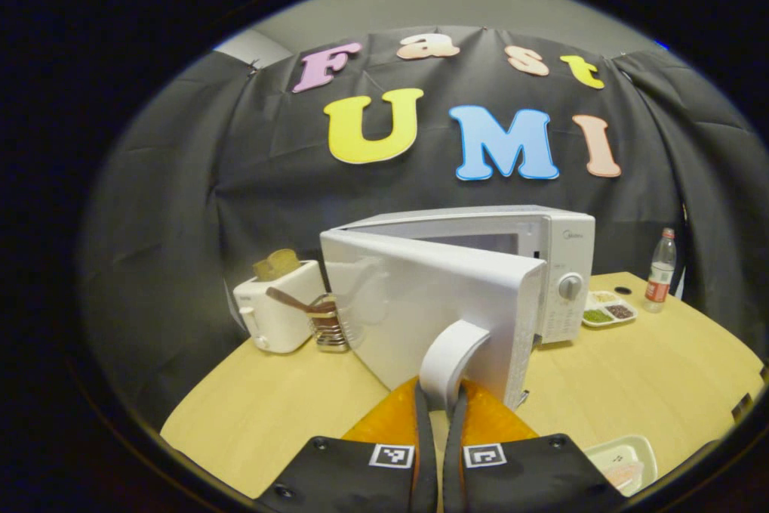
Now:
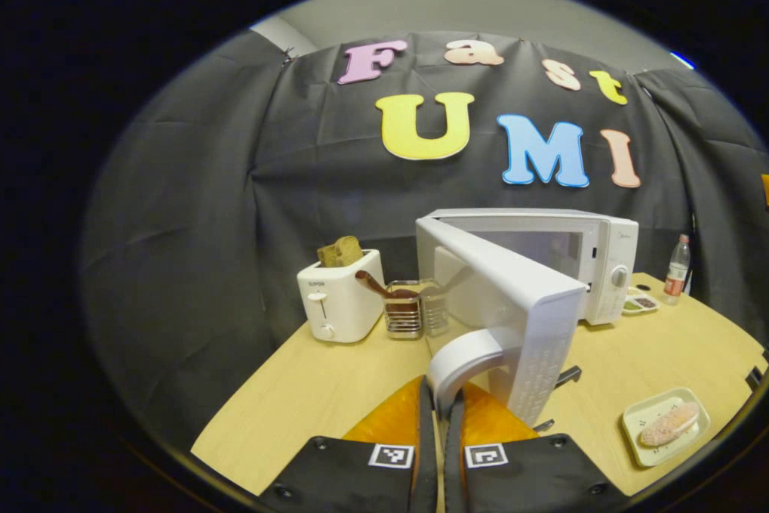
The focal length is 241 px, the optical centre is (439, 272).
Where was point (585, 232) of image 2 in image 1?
[521, 233]
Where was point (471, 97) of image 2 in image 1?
[420, 91]
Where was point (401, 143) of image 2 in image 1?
[347, 148]
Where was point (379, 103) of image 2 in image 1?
[327, 108]
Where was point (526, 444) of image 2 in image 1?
on the gripper
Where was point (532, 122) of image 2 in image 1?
[490, 111]
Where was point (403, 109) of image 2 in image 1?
[350, 112]
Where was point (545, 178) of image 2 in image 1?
[505, 172]
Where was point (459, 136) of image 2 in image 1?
[406, 134]
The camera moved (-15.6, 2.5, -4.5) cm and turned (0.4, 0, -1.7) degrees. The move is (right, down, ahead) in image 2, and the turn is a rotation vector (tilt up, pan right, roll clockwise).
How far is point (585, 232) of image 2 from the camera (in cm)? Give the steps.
In image 1: (521, 233)
Lens distortion: too large to triangulate
Depth ≈ 40.5 cm
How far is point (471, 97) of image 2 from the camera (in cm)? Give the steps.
In image 1: (420, 91)
Lens distortion: too large to triangulate
Depth ≈ 66.3 cm
